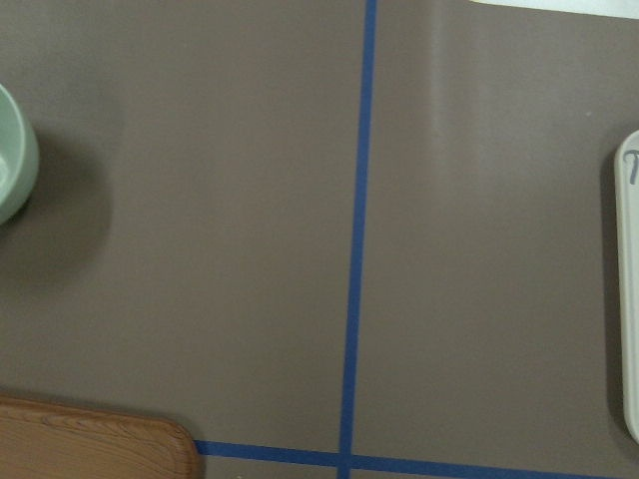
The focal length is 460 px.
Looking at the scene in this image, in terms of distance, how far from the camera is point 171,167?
39.4 centimetres

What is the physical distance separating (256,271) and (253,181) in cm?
7.7

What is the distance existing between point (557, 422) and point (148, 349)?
0.324 meters

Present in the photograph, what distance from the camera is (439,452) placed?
1.163ft

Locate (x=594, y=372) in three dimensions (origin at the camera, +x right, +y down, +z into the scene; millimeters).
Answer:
(217, 103, 366)

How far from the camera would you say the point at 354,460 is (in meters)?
0.352

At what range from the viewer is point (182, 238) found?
1.254 ft

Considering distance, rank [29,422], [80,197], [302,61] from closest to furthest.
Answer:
1. [29,422]
2. [80,197]
3. [302,61]

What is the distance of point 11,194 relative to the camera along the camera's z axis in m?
0.334

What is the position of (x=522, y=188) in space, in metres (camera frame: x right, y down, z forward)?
(0.173, -0.046, 0.396)

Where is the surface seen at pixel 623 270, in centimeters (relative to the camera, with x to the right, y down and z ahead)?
(24.8, 2.3, 37.8)

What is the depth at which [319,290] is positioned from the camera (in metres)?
0.376

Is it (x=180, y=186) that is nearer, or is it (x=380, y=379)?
(x=380, y=379)

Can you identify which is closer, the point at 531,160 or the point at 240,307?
the point at 240,307

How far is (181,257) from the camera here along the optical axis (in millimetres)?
379

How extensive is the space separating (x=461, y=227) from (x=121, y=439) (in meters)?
0.313

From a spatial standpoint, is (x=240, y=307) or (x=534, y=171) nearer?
(x=240, y=307)

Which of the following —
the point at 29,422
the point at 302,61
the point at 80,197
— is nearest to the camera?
the point at 29,422

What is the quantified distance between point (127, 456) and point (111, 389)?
51 mm

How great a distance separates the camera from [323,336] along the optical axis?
0.369m

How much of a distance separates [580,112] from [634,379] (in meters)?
0.229

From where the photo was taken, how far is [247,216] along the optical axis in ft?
1.269

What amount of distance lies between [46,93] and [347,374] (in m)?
0.353
